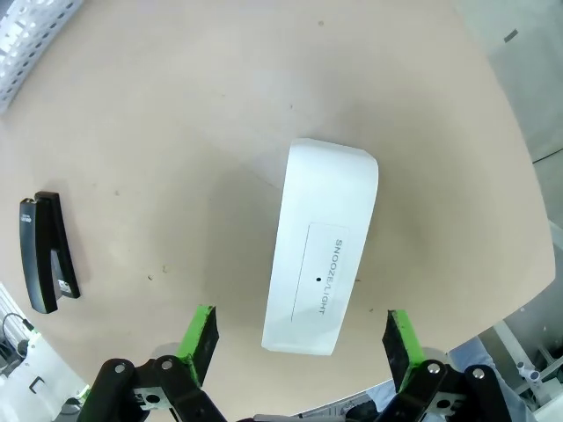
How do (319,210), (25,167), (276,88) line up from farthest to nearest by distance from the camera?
(25,167), (276,88), (319,210)

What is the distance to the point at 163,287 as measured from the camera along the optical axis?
0.940ft

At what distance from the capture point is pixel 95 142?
248 millimetres

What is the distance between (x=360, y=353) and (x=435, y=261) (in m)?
0.110

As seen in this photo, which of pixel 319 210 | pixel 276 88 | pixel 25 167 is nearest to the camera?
pixel 319 210

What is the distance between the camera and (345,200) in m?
0.146

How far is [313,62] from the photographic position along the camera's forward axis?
19.6cm

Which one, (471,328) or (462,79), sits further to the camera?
(471,328)

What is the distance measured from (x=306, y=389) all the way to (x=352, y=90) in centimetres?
27.9

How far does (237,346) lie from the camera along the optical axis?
0.966 ft

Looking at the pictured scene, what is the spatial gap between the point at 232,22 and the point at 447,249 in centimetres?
22.8

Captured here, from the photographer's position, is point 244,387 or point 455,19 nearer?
point 455,19

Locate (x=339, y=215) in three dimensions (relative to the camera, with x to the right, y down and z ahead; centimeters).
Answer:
(3.0, -0.3, 14.9)

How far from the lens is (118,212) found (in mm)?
267

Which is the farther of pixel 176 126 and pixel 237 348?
pixel 237 348

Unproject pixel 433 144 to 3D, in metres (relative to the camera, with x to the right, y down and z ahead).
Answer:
(0.107, -0.052, 0.197)

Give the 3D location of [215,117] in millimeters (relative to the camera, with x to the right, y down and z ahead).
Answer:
(-44, -75, 222)

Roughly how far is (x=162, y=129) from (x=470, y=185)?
0.769ft

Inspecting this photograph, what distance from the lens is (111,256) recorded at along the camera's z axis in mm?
288

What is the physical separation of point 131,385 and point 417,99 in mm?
220

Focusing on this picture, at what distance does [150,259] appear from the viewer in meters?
0.278

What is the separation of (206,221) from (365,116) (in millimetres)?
144

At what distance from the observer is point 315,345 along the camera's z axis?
0.600 ft
